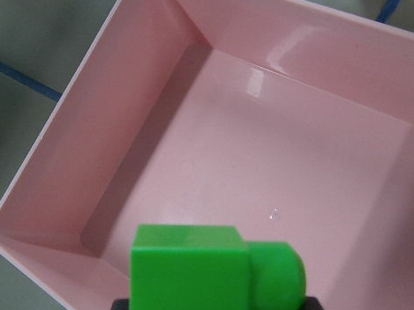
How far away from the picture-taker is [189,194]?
0.362 meters

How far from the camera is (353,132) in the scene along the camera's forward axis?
0.335 metres

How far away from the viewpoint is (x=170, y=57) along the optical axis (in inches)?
15.17

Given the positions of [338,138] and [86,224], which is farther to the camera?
[86,224]

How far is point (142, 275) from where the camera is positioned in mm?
123

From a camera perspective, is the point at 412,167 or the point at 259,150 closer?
the point at 412,167

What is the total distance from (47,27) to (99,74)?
196mm

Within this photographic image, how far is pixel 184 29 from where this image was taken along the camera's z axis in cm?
37.7

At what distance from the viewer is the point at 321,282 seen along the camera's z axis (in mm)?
313

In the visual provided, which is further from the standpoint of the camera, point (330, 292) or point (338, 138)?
point (338, 138)

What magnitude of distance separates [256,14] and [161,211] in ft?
0.596

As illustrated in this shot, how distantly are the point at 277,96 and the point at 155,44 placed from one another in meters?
0.115

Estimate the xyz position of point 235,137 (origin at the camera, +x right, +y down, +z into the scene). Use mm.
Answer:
(25, -16, 363)

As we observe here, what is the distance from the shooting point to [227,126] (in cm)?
36.8

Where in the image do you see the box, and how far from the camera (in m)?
(84, 135), 0.331 m

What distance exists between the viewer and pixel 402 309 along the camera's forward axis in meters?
0.294

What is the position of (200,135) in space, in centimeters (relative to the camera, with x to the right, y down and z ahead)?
(-0.7, -1.8, 37.3)

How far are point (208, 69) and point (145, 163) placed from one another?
10.6 cm
